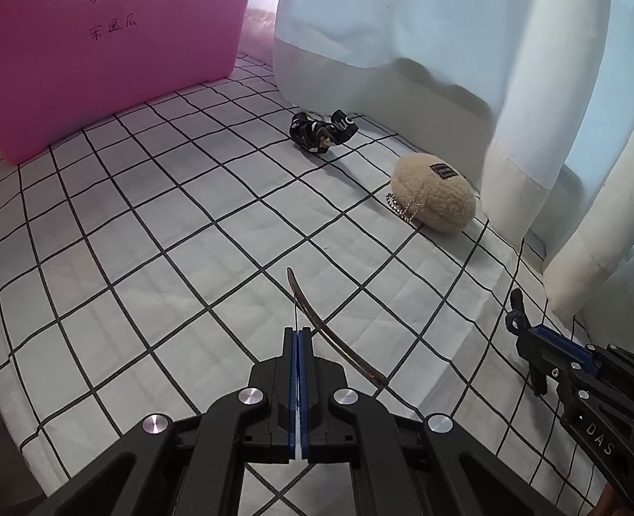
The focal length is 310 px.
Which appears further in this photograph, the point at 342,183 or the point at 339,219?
the point at 342,183

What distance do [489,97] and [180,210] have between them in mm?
313

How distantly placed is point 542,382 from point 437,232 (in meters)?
0.145

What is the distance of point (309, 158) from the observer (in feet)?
0.840

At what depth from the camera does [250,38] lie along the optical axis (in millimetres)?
384

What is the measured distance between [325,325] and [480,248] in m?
0.163

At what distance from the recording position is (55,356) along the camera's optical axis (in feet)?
0.360

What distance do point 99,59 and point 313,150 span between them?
22.3cm

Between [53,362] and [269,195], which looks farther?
[269,195]

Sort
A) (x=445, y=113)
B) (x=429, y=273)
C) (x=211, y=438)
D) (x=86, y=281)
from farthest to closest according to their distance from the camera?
(x=445, y=113) > (x=429, y=273) > (x=86, y=281) > (x=211, y=438)

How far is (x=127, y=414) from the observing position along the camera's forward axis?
0.357 feet

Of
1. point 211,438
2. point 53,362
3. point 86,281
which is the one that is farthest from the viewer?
point 86,281

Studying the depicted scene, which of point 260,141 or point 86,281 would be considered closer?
point 86,281

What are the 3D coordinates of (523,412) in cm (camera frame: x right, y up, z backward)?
(14.7, -10.7, -15.6)

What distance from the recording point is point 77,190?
17.7 cm

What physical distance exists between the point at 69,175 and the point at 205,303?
0.574ft

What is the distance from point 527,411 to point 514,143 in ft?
0.710

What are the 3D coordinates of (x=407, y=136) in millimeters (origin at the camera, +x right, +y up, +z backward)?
(108, 142, -329)

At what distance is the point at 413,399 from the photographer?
14.9 centimetres

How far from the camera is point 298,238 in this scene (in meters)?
0.198

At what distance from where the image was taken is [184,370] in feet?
0.430

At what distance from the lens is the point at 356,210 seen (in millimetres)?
227

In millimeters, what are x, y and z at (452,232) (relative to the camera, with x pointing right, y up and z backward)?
(110, 20, -228)
